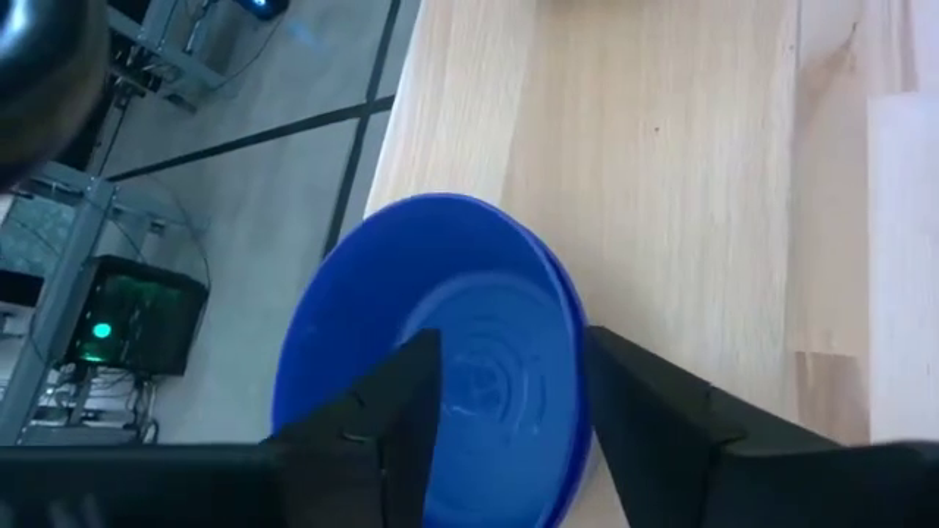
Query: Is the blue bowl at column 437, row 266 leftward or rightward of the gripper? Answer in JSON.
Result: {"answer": "left"}
